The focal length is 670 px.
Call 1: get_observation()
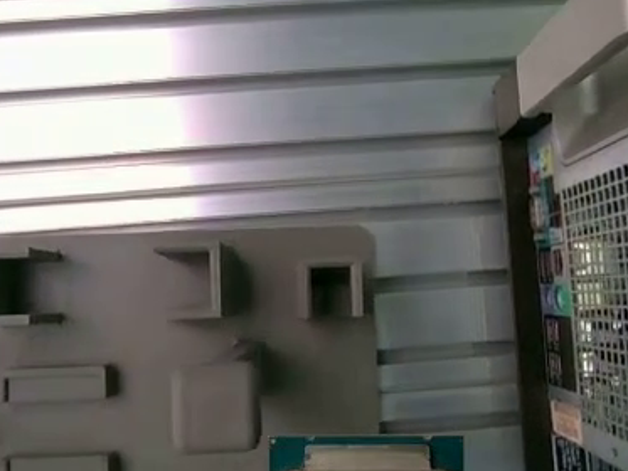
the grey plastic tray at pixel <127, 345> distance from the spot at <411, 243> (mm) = 166
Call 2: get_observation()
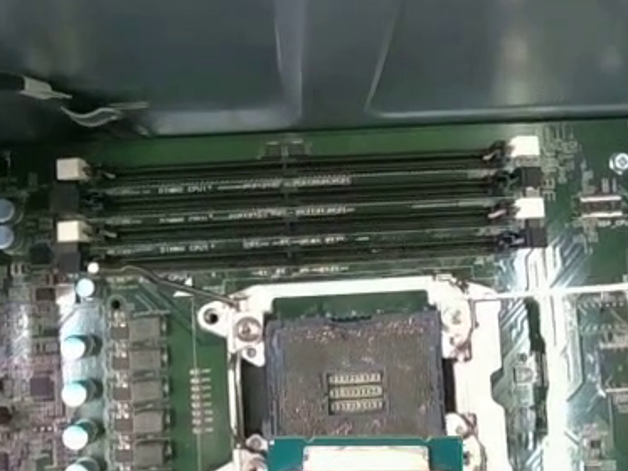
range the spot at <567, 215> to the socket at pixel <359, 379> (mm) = 94
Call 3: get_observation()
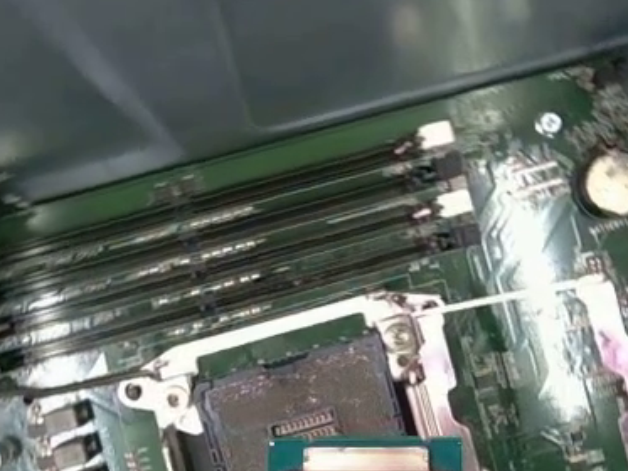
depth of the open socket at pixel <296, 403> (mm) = 201
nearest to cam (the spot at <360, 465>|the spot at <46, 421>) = spot at <360, 465>
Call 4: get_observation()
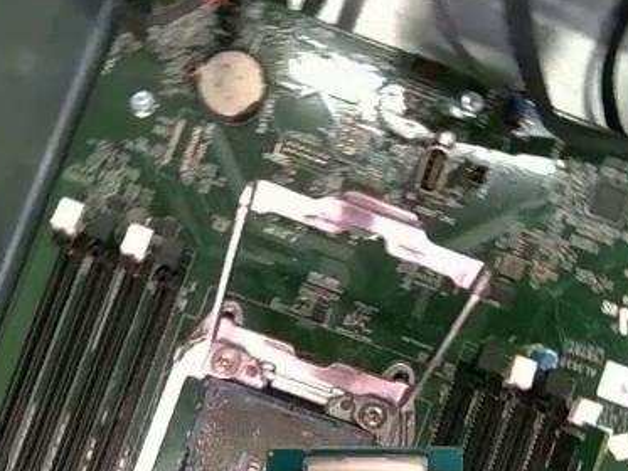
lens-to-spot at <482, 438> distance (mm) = 198
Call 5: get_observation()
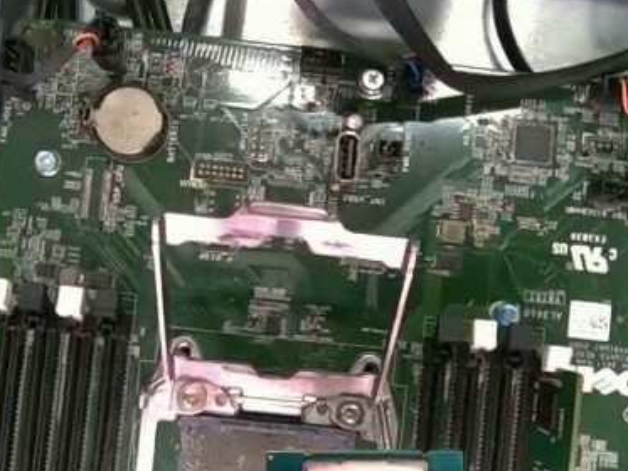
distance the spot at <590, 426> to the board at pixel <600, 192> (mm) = 72
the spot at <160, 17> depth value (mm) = 219
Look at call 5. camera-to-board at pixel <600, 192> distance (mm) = 202
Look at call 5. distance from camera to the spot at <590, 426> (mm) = 201
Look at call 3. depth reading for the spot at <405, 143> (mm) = 204
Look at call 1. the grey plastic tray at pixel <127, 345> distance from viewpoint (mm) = 361
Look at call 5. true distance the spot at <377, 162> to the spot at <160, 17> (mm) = 85
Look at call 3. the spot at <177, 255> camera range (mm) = 205
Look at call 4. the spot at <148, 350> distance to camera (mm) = 198
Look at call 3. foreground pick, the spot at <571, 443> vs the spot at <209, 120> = spot at <209, 120>
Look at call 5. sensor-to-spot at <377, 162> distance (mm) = 204
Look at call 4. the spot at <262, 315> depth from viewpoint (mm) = 204
